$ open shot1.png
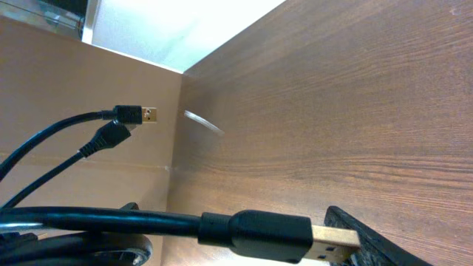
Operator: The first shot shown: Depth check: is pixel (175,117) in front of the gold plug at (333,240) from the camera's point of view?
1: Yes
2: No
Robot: 2
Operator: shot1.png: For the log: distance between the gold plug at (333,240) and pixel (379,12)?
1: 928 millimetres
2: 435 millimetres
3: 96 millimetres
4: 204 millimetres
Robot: 2
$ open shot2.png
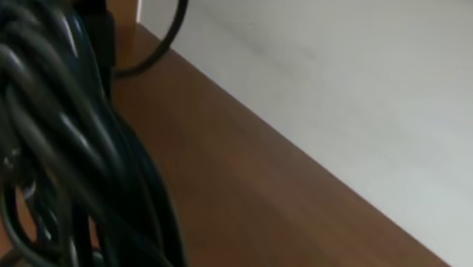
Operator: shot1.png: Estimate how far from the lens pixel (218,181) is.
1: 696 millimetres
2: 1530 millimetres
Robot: 1
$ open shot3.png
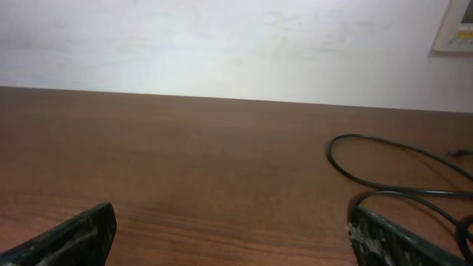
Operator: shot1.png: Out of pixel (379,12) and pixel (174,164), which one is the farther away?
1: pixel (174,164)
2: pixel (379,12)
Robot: 1
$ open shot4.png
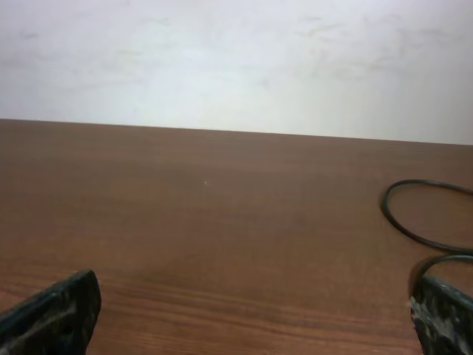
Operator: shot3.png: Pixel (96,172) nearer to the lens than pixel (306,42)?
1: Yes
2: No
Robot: 1
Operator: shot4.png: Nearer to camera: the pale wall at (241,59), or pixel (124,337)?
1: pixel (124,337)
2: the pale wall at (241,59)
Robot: 1
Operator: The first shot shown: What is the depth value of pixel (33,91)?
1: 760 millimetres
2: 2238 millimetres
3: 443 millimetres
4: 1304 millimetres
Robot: 1
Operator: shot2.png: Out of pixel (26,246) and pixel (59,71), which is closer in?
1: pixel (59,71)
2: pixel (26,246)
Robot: 1
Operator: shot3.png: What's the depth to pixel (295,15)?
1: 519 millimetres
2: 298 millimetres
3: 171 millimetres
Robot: 1
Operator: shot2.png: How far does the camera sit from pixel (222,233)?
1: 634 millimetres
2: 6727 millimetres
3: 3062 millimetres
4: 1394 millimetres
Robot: 1
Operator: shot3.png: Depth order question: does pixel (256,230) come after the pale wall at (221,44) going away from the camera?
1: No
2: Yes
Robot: 1
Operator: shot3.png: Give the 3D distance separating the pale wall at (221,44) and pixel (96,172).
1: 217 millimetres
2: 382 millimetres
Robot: 2
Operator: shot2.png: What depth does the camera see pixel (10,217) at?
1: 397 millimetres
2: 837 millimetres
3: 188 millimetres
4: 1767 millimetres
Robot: 3
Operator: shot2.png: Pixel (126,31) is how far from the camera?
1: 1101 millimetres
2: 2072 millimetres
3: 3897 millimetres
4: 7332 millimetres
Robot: 1
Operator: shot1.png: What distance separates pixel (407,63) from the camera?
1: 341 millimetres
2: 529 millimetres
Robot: 1
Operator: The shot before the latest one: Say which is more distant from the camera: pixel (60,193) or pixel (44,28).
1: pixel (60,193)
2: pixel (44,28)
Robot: 2
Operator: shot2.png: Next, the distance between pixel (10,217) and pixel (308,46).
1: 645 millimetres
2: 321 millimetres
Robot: 1
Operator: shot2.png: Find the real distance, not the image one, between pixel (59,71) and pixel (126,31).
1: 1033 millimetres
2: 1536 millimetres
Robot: 1
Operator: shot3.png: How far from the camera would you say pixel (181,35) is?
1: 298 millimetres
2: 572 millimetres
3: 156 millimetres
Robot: 2
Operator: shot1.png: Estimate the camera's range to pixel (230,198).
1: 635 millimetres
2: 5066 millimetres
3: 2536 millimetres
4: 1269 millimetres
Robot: 1
